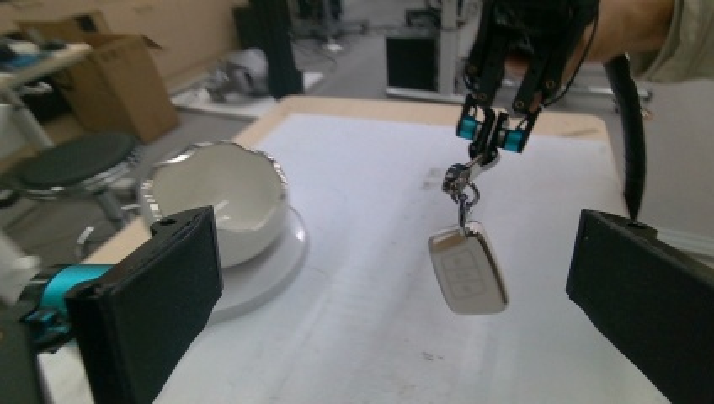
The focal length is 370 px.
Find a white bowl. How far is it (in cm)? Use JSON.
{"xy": [224, 175], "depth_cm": 39.5}
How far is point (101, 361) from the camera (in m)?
0.054
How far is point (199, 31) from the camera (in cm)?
286.2
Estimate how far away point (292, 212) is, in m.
0.427
